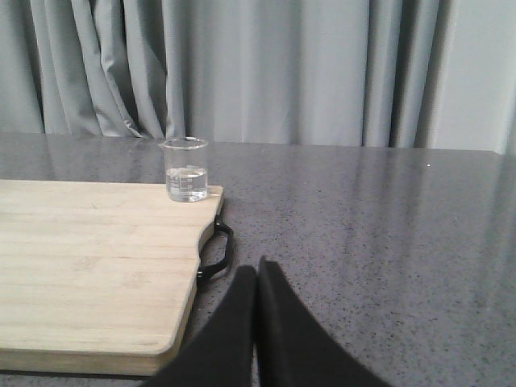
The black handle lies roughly 189 mm from the fingertips.
